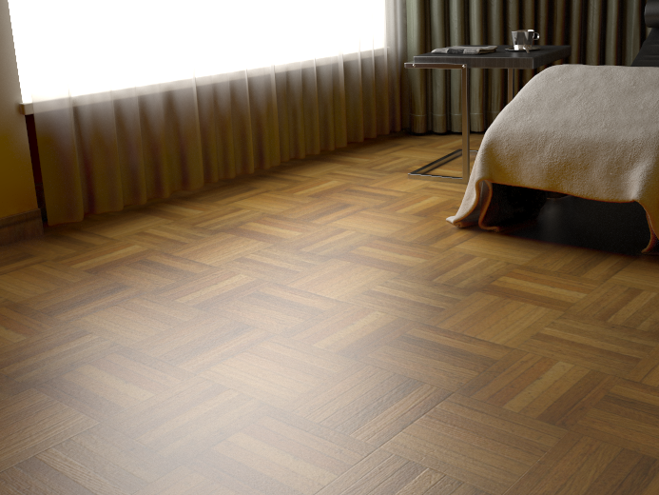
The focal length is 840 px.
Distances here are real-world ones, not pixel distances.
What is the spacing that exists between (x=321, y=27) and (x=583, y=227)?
168 cm

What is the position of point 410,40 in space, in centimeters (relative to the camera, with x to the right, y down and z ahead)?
(43, -109, 435)

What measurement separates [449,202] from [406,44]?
4.90 ft

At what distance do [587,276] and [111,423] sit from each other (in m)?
1.37

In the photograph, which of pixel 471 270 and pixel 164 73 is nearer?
pixel 471 270

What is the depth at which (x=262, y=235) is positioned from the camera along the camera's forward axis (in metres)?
2.91

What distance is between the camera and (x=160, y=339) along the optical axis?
2128 millimetres

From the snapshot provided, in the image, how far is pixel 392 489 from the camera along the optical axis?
1.48m

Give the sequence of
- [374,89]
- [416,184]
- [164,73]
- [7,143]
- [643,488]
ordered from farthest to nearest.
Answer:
[374,89], [416,184], [164,73], [7,143], [643,488]

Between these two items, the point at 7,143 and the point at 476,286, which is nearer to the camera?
the point at 476,286

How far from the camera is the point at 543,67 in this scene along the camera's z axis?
4.42 metres

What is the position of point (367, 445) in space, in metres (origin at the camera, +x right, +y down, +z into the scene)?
(0.07, 0.37, 1.61)

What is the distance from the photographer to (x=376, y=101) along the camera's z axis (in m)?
4.31

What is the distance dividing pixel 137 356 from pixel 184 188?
58.3 inches

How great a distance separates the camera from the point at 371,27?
13.5 ft

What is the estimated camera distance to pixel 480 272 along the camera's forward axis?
8.07ft

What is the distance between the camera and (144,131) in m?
3.24

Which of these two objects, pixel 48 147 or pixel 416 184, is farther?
pixel 416 184

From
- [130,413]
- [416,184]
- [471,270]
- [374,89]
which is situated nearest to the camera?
[130,413]

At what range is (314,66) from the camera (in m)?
3.84

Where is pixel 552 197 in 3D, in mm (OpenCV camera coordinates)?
(841, -189, 3154)

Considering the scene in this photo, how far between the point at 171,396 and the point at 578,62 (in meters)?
3.40

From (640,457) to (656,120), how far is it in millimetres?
1255
